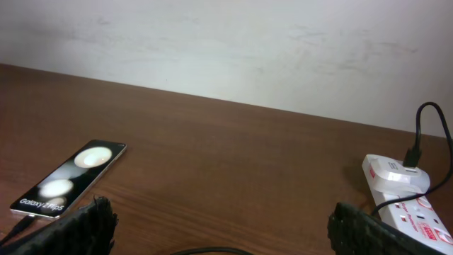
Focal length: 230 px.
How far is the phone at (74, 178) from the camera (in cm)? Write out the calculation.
Physical span: about 16.3 cm
Edge pixels: (30, 214), (119, 143)
Apparent span = sqrt((119 - 30)^2 + (214 - 143)^2) = 114 px
Distance = focal length * physical span / apparent span = 230 * 16.3 / 114 = 32.9 cm
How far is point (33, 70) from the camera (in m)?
0.775
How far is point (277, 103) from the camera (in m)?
0.619
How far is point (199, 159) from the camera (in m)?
0.410
